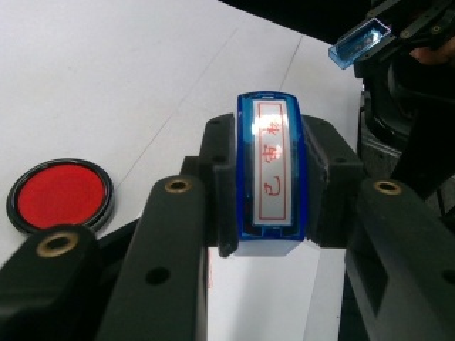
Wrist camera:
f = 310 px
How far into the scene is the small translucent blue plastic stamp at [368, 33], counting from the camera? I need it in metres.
0.272m.
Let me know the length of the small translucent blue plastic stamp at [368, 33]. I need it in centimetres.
5.2cm.
